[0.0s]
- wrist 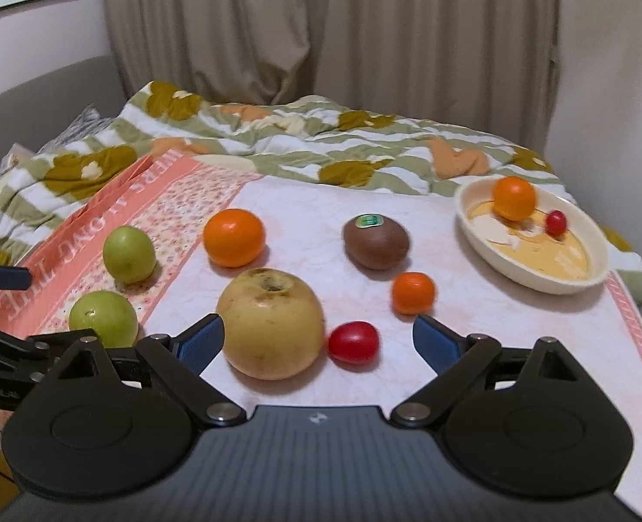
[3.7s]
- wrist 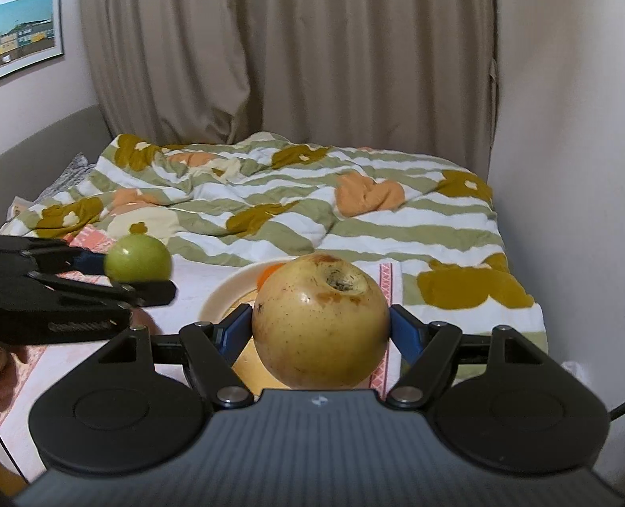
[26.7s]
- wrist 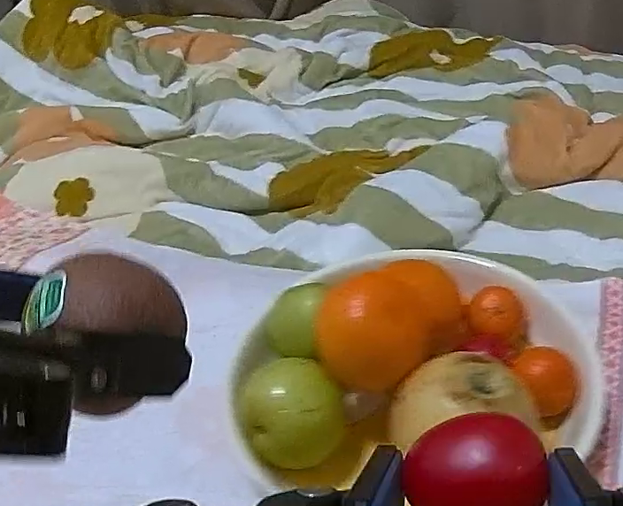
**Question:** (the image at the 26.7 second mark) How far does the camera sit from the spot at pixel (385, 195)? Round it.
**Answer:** 0.77 m

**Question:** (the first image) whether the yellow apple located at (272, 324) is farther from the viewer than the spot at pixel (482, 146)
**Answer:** No

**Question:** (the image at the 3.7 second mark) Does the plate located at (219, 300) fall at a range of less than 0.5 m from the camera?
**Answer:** Yes

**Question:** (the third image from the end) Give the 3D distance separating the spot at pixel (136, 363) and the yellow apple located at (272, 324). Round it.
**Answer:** 0.10 m

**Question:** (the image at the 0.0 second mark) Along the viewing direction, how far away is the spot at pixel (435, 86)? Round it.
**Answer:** 1.20 m

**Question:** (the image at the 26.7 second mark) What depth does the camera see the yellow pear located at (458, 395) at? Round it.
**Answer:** 0.28 m

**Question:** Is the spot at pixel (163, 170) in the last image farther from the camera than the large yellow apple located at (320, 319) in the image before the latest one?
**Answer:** Yes

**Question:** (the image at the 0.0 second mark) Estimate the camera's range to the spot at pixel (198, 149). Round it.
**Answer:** 0.88 m

